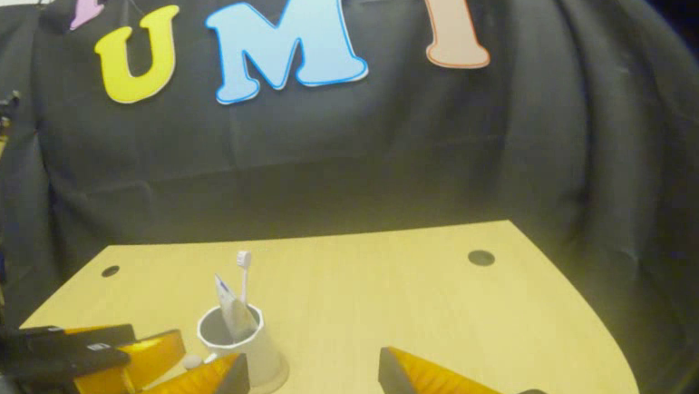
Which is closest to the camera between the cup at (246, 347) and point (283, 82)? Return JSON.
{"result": "cup at (246, 347)"}
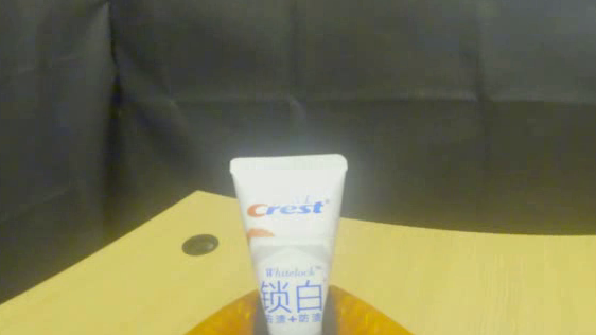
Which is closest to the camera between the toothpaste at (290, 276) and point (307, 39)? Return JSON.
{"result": "toothpaste at (290, 276)"}
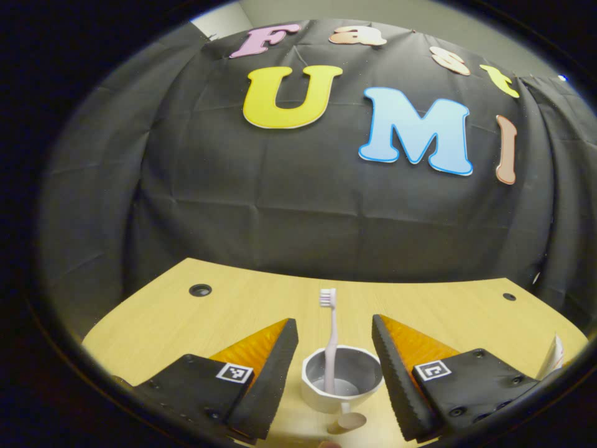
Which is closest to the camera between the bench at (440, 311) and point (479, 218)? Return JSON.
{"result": "bench at (440, 311)"}
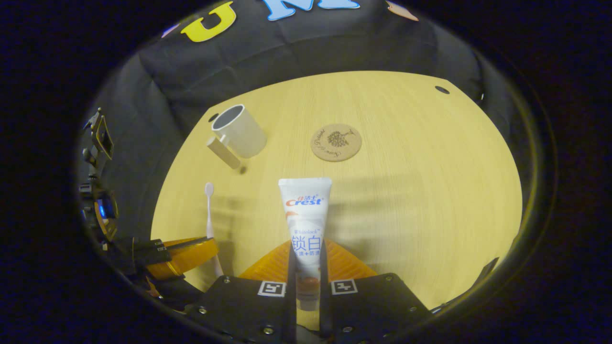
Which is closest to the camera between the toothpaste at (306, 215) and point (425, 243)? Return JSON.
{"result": "toothpaste at (306, 215)"}
